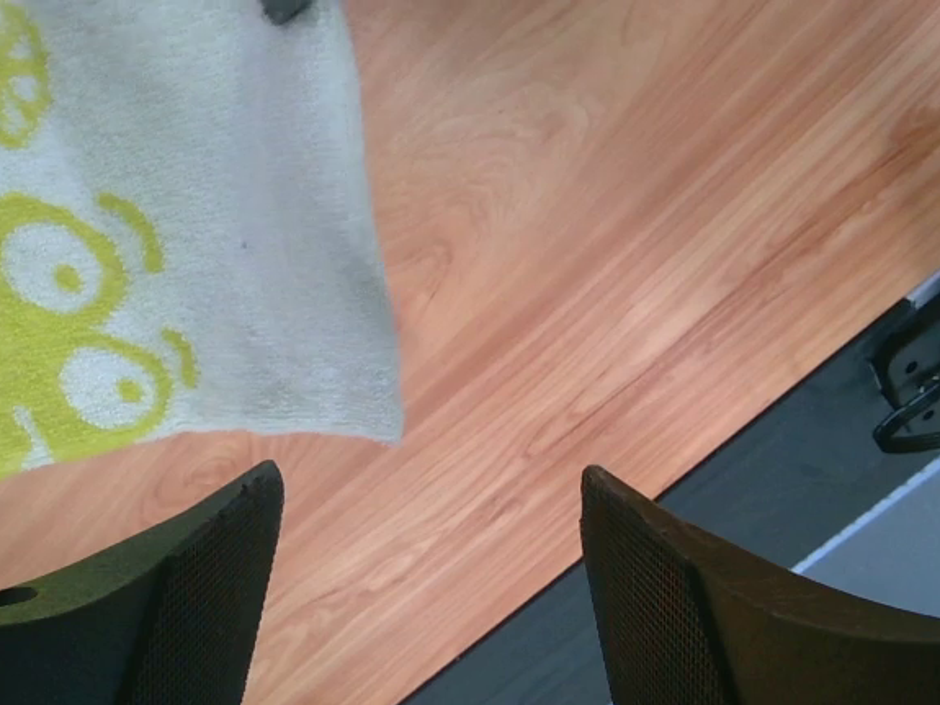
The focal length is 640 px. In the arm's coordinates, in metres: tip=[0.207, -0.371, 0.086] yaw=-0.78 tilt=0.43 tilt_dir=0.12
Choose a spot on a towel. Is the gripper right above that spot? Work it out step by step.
Towel: pixel (141, 257)
Where the gripper would land: (376, 365)
Offset right in the image ≈ -0.061 m
Offset up in the image ≈ 0.041 m
Image right, in the arm's axes = (cos(yaw), sin(yaw)) = (cos(-0.78), sin(-0.78)) = (0.711, -0.703)
Image up, in the arm's axes = (-sin(yaw), cos(yaw)) = (0.703, 0.711)
Move = offset right · image right + offset up · image up = -0.061 · (0.711, -0.703) + 0.041 · (0.703, 0.711) = (-0.015, 0.072) m
Goal = tip + move = (0.207, -0.371) + (-0.015, 0.072) = (0.192, -0.299) m
Length of the move = √((-0.015)² + 0.072²) = 0.074 m
Lined up (within 0.02 m)? 0.074 ≥ 0.02, so no
